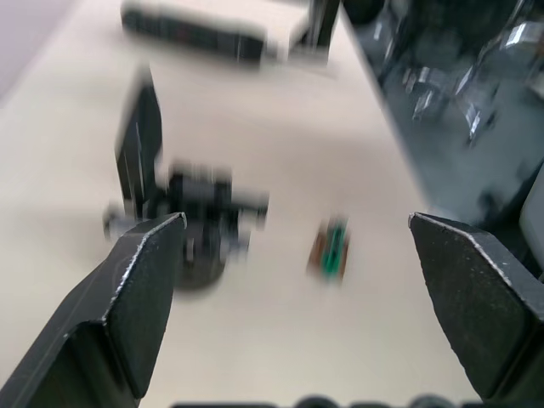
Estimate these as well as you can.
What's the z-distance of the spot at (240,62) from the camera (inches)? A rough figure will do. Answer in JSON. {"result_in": 16}
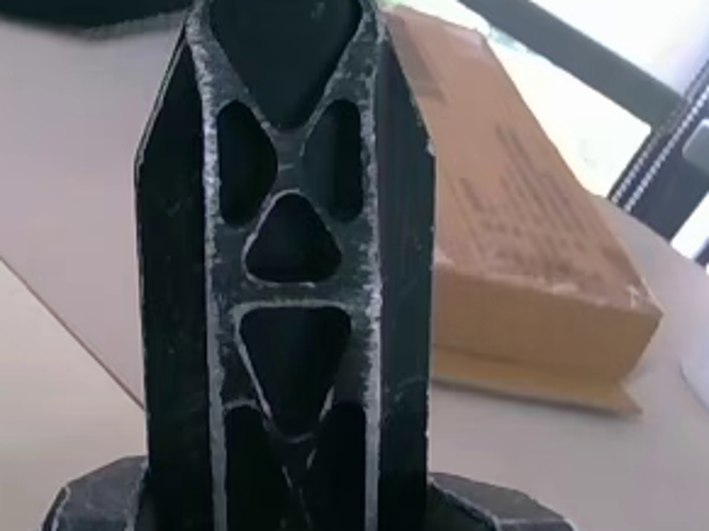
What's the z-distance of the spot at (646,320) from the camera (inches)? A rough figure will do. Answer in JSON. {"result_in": 18}
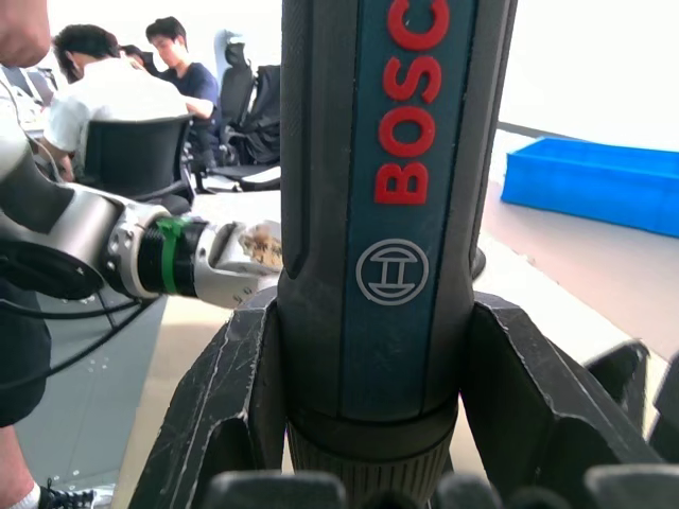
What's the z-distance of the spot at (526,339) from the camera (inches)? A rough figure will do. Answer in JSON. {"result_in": 3}
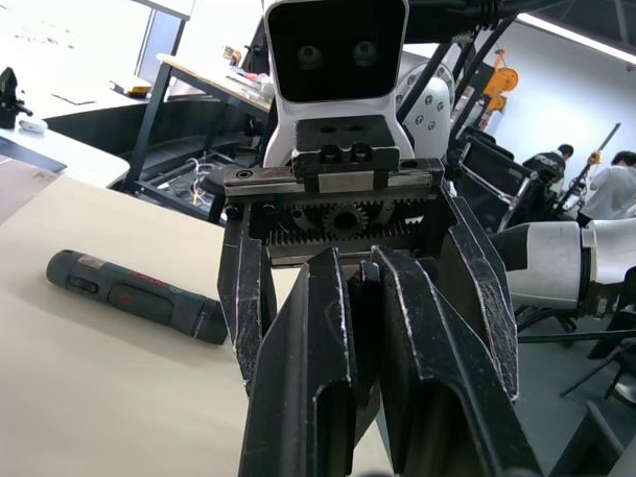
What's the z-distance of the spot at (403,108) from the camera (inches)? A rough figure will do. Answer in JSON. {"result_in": 9}
